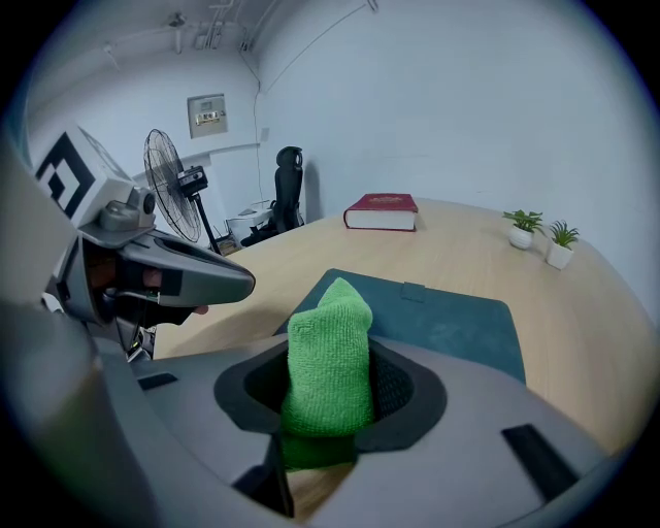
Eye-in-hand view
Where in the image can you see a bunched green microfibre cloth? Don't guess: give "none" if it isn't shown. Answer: <328, 356>
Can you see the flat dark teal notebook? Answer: yes
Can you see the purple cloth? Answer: no
